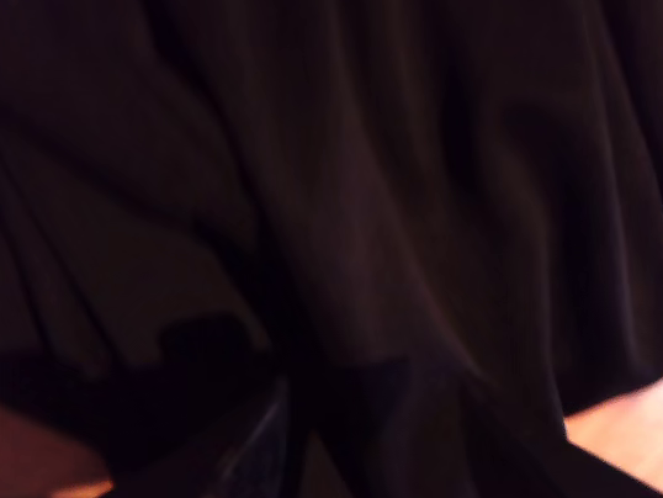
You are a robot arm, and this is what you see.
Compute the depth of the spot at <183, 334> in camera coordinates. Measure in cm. ~16.3 cm.
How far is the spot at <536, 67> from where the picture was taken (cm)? ~18.3 cm.
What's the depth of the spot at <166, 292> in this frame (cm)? ~16.0 cm.
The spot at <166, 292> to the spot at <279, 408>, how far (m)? ~0.059 m.
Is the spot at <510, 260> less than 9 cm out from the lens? No.
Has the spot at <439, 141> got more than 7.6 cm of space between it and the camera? Yes.
